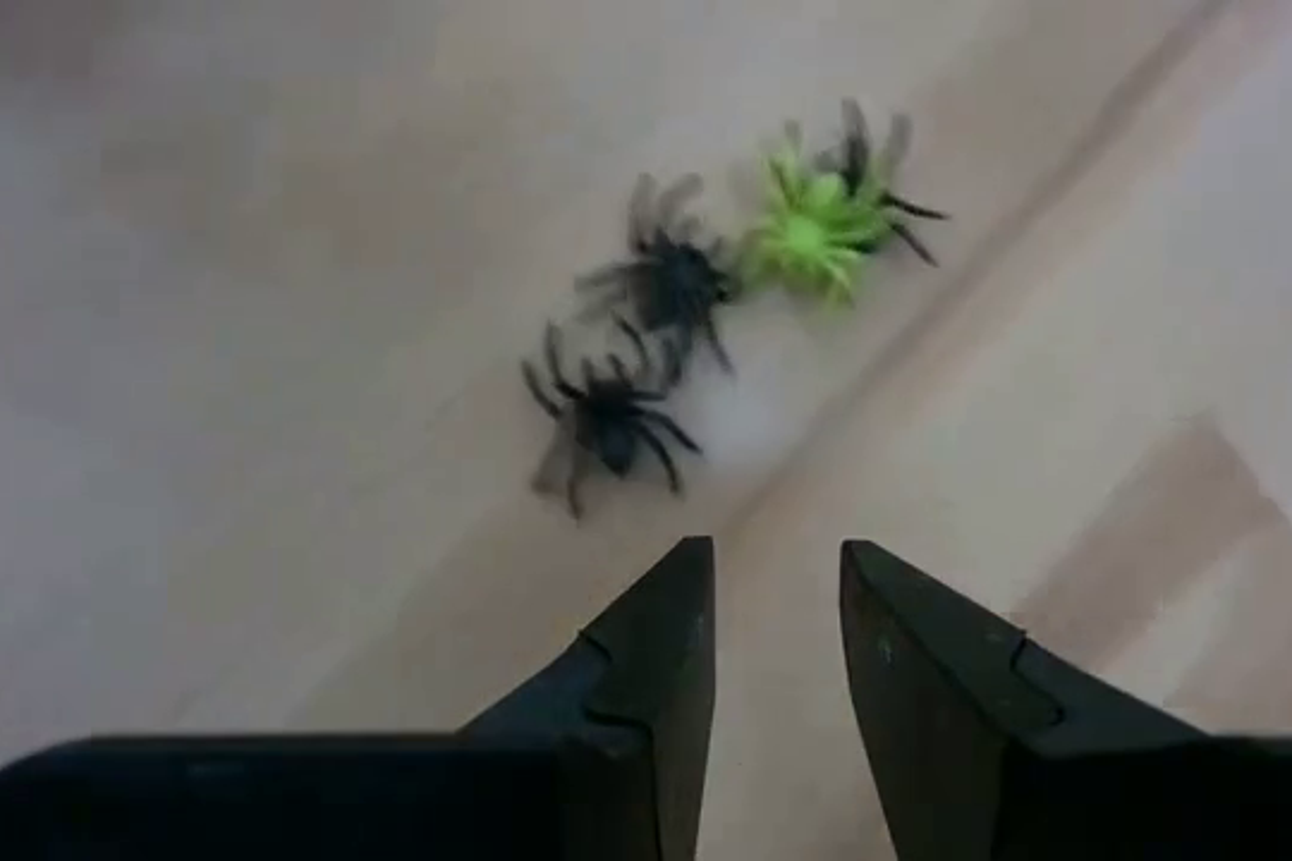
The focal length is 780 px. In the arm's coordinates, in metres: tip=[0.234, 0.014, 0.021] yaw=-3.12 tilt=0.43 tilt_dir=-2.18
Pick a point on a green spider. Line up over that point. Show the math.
Green spider: pixel (824, 226)
Going straight down, the gripper lands at: (724, 543)
Gap right in the picture ≈ 0.016 m
Gap up in the picture ≈ 0.056 m
Picture right, in the arm's axes = (cos(yaw), sin(yaw)) = (cos(-3.12), sin(-3.12)) = (-1.000, -0.022)
Picture up, in the arm's axes = (-sin(yaw), cos(yaw)) = (0.022, -1.000)
Move = gap right × picture right + gap up × picture up = 0.016 × (-1.000, -0.022) + 0.056 × (0.022, -1.000) = (-0.015, -0.056) m
Goal = tip + move = (0.234, 0.014) + (-0.015, -0.056) = (0.219, -0.042) m
Distance to move = √((-0.015)² + (-0.056)²) = 0.058 m
Lined up to begin with (within 0.02 m)? 0.058 ≥ 0.02, so no
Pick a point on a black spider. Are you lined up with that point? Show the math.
Black spider: pixel (611, 426)
Going straight down, the gripper lands at: (724, 543)
Gap right in the picture ≈ -0.021 m
Gap up in the picture ≈ 0.020 m
Picture right, in the arm's axes = (cos(yaw), sin(yaw)) = (cos(-3.12), sin(-3.12)) = (-1.000, -0.022)
Picture up, in the arm's axes = (-sin(yaw), cos(yaw)) = (0.022, -1.000)
Move = gap right × picture right + gap up × picture up = -0.021 × (-1.000, -0.022) + 0.020 × (0.022, -1.000) = (0.021, -0.020) m
Goal = tip + move = (0.234, 0.014) + (0.021, -0.020) = (0.255, -0.006) m
Distance to move = √(0.021² + (-0.020)²) = 0.029 m
Lined up (within 0.02 m)? 0.029 ≥ 0.02, so no
